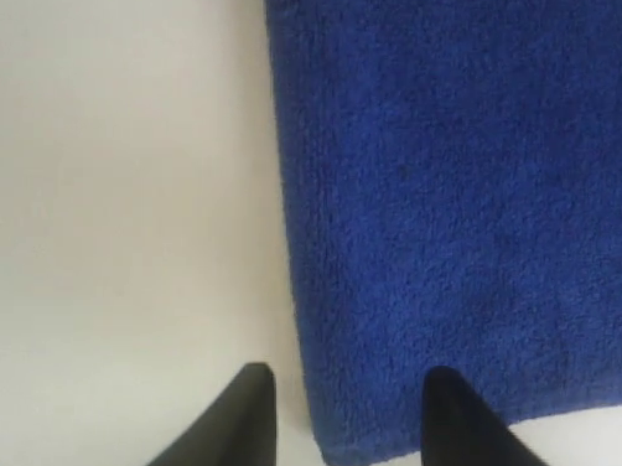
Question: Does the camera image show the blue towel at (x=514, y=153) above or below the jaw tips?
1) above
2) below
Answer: 1) above

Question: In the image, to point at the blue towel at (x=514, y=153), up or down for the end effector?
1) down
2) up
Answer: 2) up

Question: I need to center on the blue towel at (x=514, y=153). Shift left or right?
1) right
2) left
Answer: 1) right

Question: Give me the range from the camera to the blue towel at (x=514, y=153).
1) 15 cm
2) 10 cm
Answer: 1) 15 cm

